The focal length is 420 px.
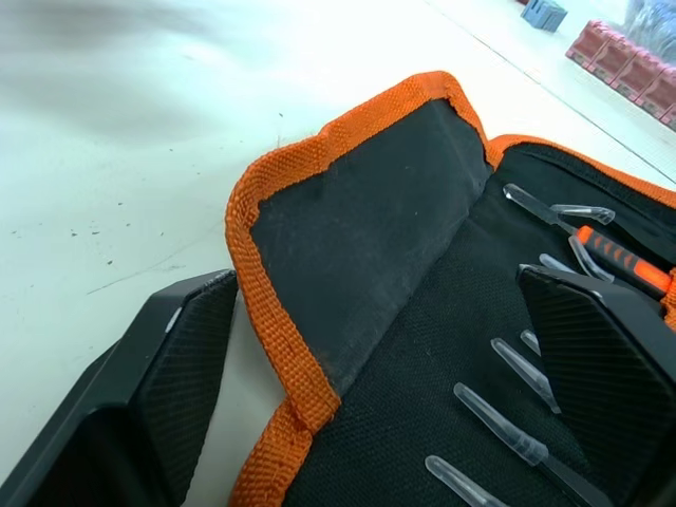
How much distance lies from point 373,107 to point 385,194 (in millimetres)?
41

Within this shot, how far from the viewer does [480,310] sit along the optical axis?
4.80 inches

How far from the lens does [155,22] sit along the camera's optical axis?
0.19 meters

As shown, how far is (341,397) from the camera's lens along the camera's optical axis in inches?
3.62

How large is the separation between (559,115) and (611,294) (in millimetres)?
255

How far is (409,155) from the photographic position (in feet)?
0.47

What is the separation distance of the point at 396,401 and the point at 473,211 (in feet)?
0.28

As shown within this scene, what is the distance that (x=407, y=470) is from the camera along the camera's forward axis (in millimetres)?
87

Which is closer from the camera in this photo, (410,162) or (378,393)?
(378,393)

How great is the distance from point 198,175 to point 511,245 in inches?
4.39

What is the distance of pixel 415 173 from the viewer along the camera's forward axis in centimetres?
14.1

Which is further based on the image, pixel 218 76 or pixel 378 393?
pixel 218 76

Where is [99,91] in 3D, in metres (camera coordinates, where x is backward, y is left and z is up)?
(-0.144, 0.084, 0.056)

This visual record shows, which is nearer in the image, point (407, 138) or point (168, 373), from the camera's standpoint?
point (168, 373)

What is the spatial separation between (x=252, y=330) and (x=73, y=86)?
0.368ft

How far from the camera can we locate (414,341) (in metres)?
0.11

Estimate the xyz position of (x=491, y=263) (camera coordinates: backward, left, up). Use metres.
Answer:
(-0.138, -0.051, -0.005)

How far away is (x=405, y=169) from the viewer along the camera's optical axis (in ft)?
0.46

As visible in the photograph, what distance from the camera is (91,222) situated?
0.361 feet

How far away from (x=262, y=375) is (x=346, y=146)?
0.07 m

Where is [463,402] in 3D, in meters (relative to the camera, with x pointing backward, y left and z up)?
(-0.101, -0.031, -0.038)

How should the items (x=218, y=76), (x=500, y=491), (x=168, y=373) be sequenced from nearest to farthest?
(x=168, y=373), (x=500, y=491), (x=218, y=76)

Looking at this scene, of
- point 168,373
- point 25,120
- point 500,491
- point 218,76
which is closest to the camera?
point 168,373
